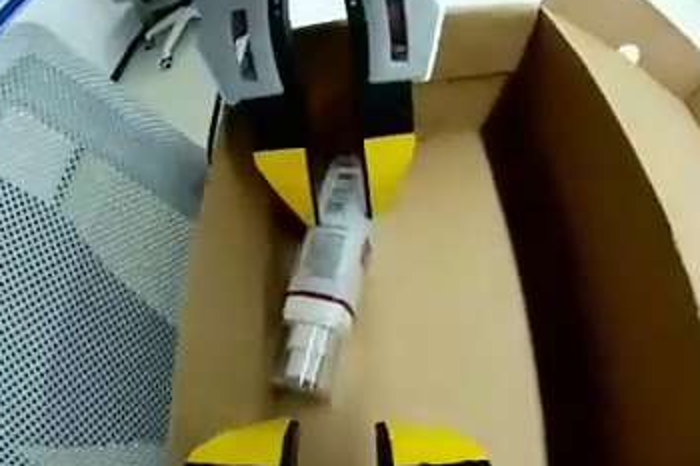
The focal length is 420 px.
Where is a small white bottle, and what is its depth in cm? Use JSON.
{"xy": [319, 275], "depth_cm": 18.3}
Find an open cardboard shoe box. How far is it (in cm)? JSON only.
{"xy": [633, 307], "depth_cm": 12.4}
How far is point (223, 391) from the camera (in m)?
0.13
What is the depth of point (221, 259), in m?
0.14
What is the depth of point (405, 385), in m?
0.18
